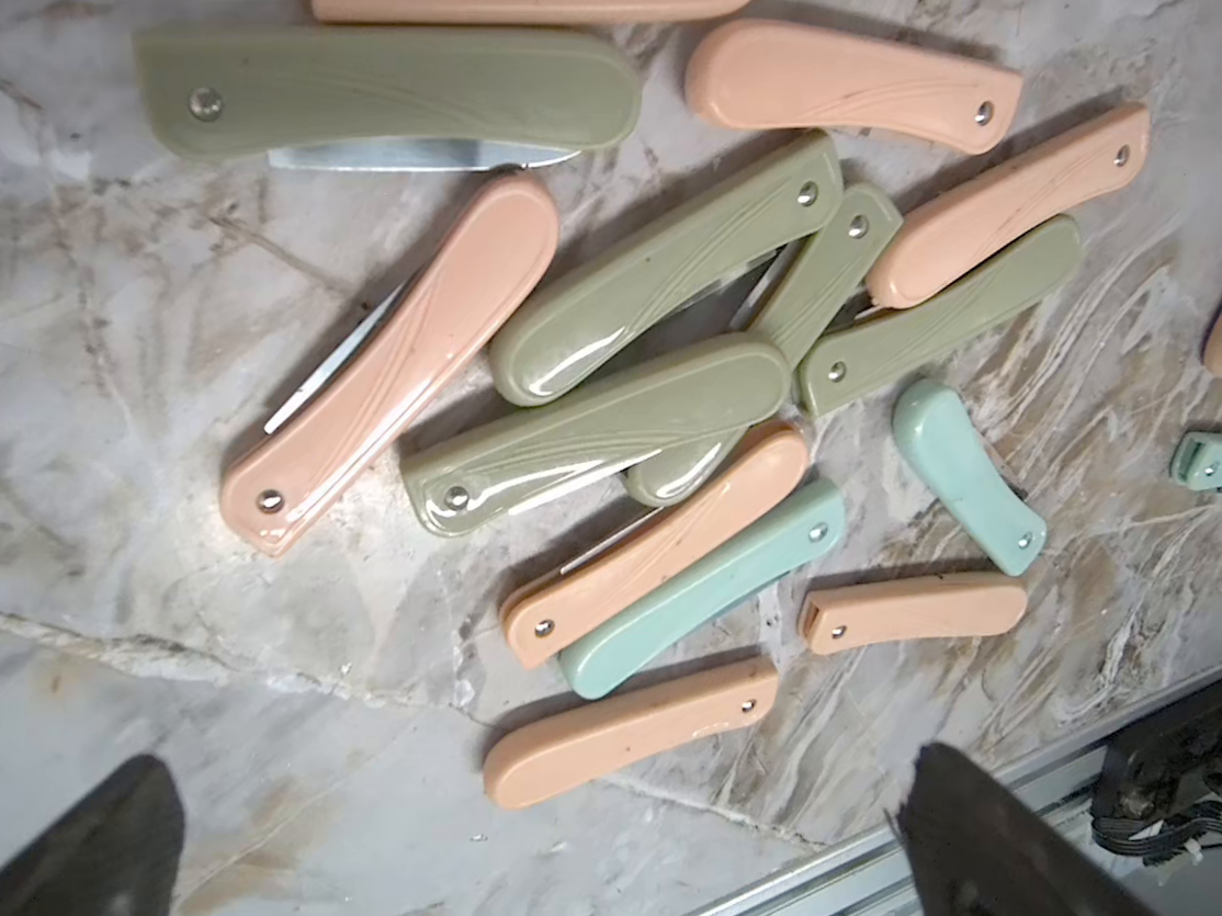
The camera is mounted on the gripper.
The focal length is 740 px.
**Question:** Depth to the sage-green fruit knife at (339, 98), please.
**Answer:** 0.139 m

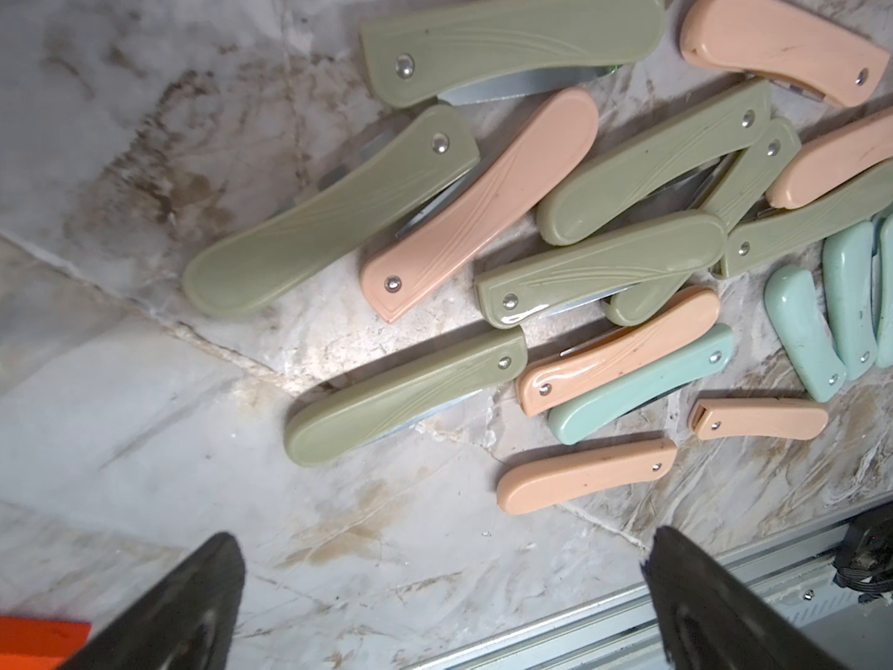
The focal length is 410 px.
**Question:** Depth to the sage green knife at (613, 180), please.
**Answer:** 0.147 m

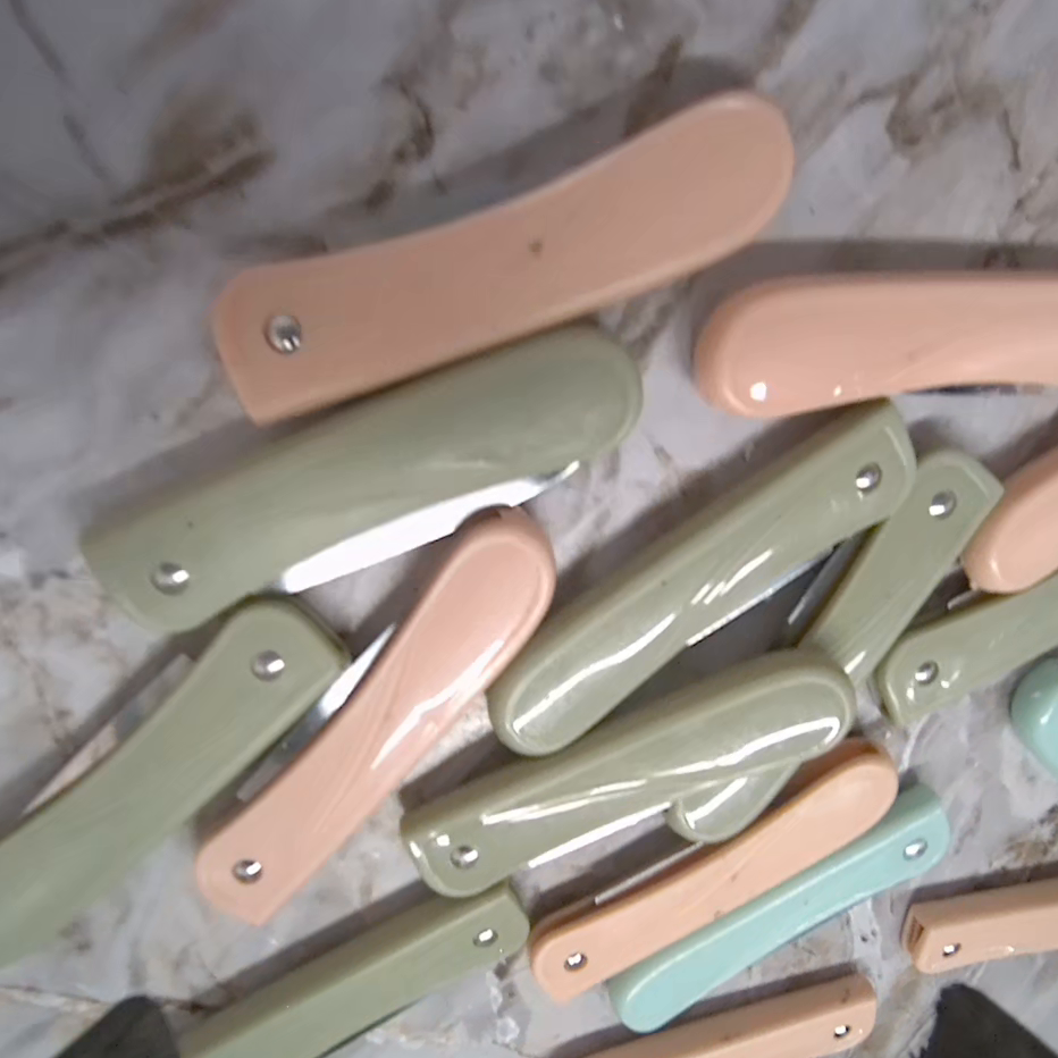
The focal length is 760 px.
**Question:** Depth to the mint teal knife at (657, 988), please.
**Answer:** 0.193 m

